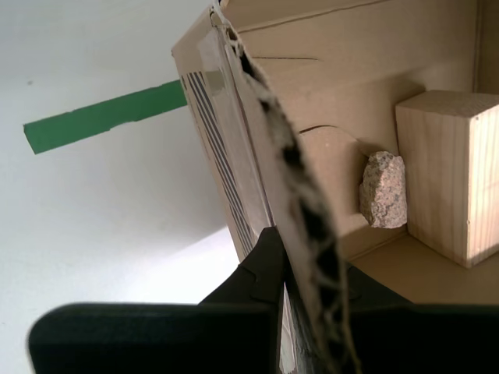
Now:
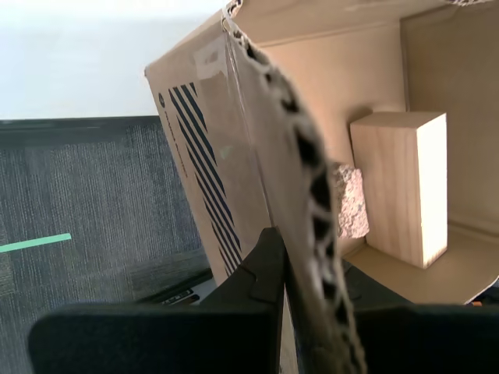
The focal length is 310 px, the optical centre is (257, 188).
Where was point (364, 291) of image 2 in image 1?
on the gripper
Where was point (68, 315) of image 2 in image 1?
on the gripper
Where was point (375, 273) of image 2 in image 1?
[408, 266]
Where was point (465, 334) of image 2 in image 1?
on the gripper
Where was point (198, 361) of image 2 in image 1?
on the gripper
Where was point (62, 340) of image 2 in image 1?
on the gripper
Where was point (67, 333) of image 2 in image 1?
on the gripper
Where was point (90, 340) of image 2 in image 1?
on the gripper
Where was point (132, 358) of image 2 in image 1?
on the gripper
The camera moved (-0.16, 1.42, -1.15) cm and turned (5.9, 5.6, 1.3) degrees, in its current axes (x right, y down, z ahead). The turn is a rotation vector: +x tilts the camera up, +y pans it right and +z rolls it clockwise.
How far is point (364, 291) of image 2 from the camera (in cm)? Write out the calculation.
Same point in image 1: it moves with the camera, so can't triangulate
Estimated depth ≈ 6.2 cm
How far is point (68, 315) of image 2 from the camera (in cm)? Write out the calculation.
Same point in image 1: it moves with the camera, so can't triangulate
Estimated depth ≈ 3.4 cm
